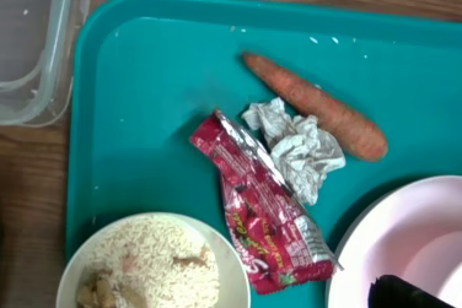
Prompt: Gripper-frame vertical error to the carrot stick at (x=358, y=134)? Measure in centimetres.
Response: Down 4.0 centimetres

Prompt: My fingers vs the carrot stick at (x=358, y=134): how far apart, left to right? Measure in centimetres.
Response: Right 12.4 centimetres

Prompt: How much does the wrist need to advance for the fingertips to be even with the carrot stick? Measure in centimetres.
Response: 18.4 centimetres

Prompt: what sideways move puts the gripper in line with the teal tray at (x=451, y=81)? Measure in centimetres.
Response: Right 21.8 centimetres

